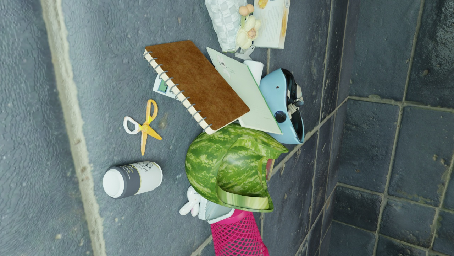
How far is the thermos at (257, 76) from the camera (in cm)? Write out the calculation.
Edge pixels: (248, 60), (239, 123)
Actual span parallel to the image plane ≈ 20.4 cm
Span in pixels = √((248 − 239)² + (123 − 60)²) = 64 px
Focal length ≈ 330 px
Depth = focal length × actual span ÷ span in pixels = 330 × 20.4 ÷ 64 = 105.2 cm
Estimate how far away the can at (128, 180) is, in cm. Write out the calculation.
Edge pixels: (102, 184), (162, 174)
Actual span parallel to the image plane ≈ 12.7 cm
Span in pixels = √((162 − 102)² + (184 − 174)²) = 61 px
Depth = focal length × actual span ÷ span in pixels = 330 × 12.7 ÷ 61 = 68.7 cm
